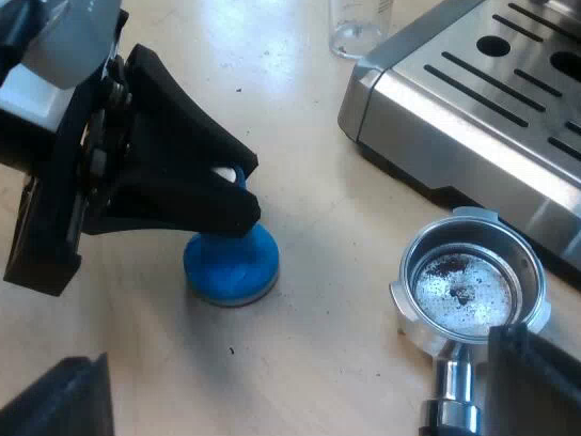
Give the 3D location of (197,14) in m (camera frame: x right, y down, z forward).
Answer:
(-0.069, -0.151, 0.493)

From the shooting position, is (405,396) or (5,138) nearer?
(5,138)

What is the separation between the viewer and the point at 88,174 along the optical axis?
250mm

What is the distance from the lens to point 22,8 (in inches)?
7.29

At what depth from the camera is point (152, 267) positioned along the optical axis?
0.357 meters

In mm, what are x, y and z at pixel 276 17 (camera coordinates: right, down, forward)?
(-11, -148, 489)

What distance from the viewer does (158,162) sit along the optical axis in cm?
25.8

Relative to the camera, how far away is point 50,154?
24.6cm

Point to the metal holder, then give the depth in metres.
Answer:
(467, 283), 0.293 metres

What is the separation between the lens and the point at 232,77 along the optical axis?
0.450m

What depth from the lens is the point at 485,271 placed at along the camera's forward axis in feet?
0.968

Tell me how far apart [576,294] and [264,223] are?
170mm

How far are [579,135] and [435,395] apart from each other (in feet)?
0.503

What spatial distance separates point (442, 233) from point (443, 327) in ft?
0.135

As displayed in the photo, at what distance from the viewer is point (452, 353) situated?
274mm

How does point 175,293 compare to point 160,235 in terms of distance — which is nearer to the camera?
point 175,293

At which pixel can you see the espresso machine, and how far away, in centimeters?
[491,112], 34.3 centimeters

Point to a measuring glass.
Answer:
(361,16)

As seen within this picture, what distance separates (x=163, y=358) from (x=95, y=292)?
0.186ft

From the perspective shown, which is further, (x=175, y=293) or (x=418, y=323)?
(x=175, y=293)
